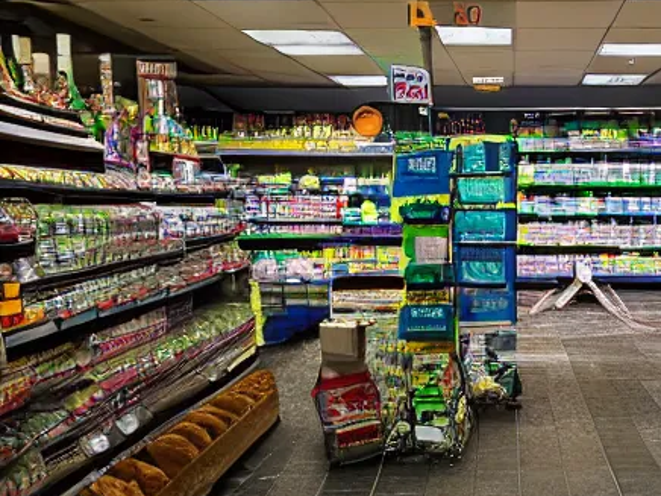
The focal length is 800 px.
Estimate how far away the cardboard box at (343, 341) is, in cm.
435.5
